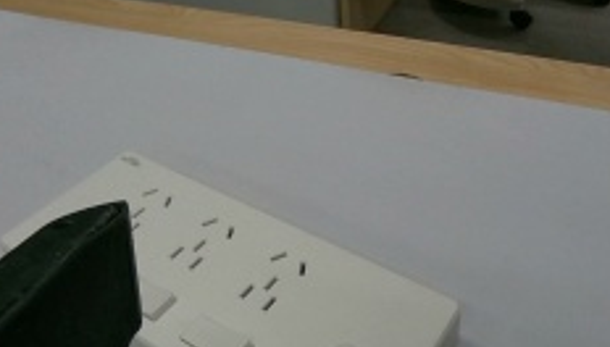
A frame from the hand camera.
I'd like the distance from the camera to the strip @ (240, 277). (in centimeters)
Approx. 25.9 centimetres
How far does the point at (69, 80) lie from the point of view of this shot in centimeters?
Approx. 46.3 centimetres
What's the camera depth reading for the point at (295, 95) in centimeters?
Approx. 41.5 centimetres
